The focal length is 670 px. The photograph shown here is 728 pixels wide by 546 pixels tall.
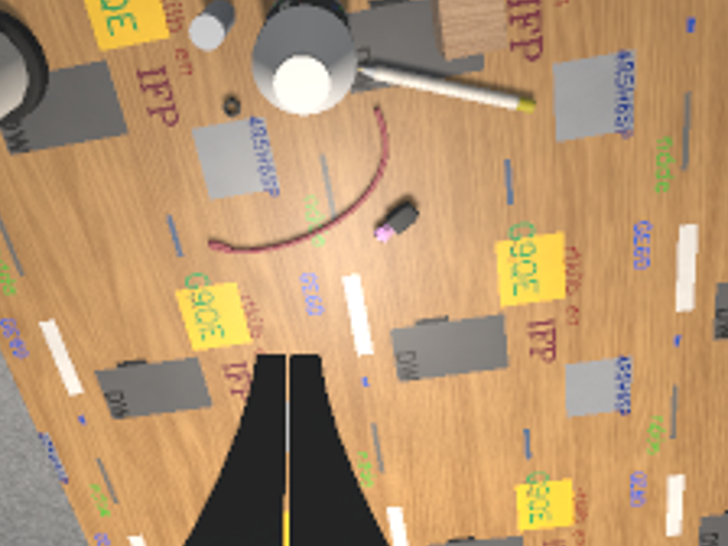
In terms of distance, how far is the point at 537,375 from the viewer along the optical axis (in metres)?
0.66

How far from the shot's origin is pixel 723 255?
60.6cm

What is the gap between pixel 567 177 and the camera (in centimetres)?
56.0

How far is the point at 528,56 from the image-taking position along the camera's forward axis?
508 mm

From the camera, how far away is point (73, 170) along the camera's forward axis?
530 millimetres

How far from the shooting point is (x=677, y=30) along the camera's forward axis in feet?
1.66
